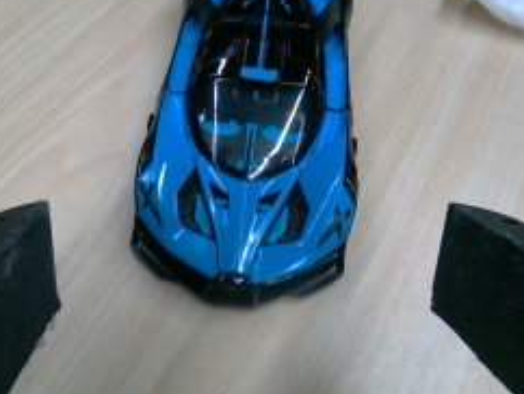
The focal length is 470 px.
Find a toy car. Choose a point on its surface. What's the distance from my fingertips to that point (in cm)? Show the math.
Where the fingertips would meet: pixel (243, 226), depth: about 11.4 cm
Toy car: pixel (245, 189), depth: about 14.1 cm
Ahead = object depth - fingertip depth = 14.1 - 11.4 = 2.7 cm
Right of the fingertips: about 0.3 cm
Down from the fingertips: about -0.9 cm
Straight-line distance = sqrt(ahead^2 + right^2 + down^2) = sqrt(2.7^2 + 0.3^2 + (-0.9)^2) = 2.9 cm
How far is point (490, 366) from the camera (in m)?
0.08
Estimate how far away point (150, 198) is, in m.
0.14
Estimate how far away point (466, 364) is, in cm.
13.6
